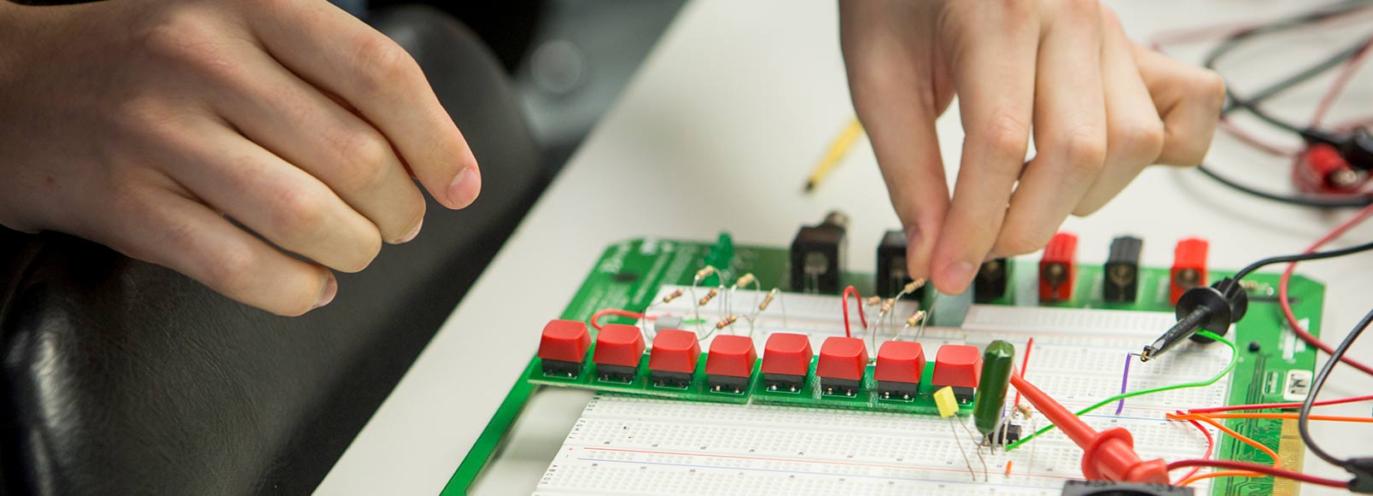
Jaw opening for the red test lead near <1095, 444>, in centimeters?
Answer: 1.3 cm
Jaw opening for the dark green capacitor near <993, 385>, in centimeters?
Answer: 0.8 cm
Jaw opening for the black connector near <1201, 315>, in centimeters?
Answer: 1.4 cm
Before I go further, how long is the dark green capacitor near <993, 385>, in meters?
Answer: 0.023 m
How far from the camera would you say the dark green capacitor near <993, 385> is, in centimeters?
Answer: 41.7 cm
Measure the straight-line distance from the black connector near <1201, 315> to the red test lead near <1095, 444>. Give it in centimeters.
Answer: 7.1 cm
